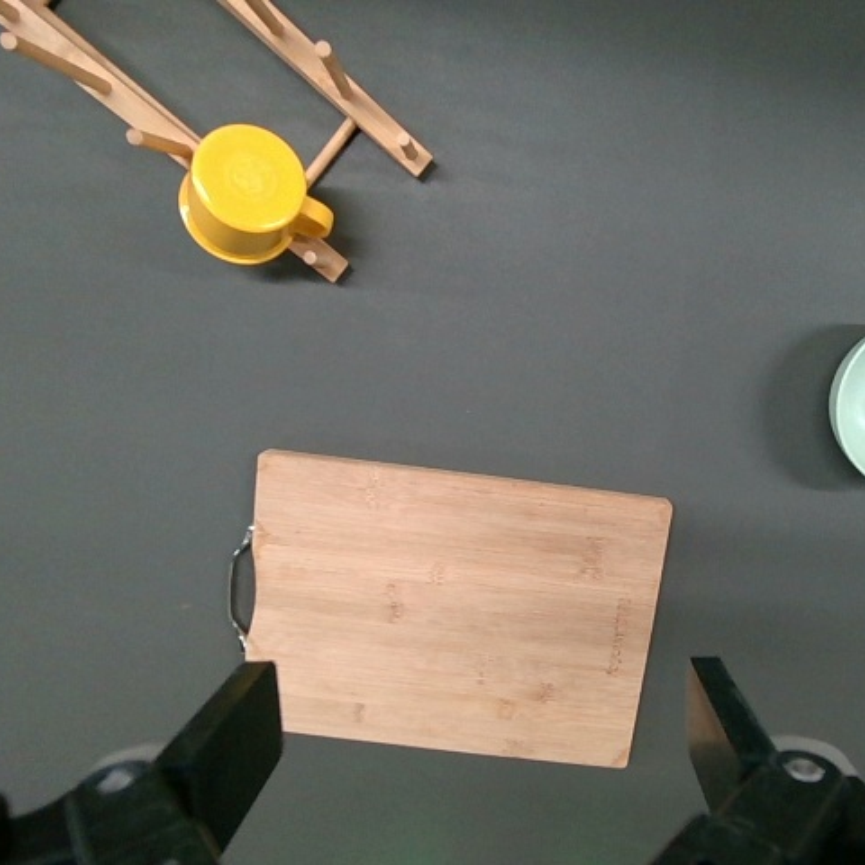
1. Is the cutting board at [453, 602] leftwards compared to the claw? Reply YES or NO.
YES.
2. How far should I advance the hand so its fingertips are level with the cutting board at [453, 602]? Measure in inches.
15.7 inches.
